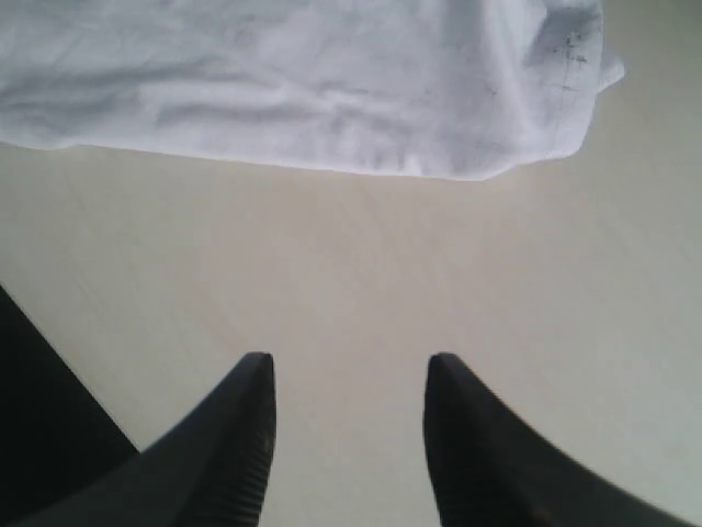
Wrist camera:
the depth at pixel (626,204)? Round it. 32 centimetres
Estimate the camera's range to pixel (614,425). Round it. 32 centimetres
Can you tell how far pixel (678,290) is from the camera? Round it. 32 centimetres
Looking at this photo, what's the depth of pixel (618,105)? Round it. 33 centimetres
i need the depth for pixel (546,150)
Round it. 32 centimetres
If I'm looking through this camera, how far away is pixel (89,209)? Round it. 30 centimetres
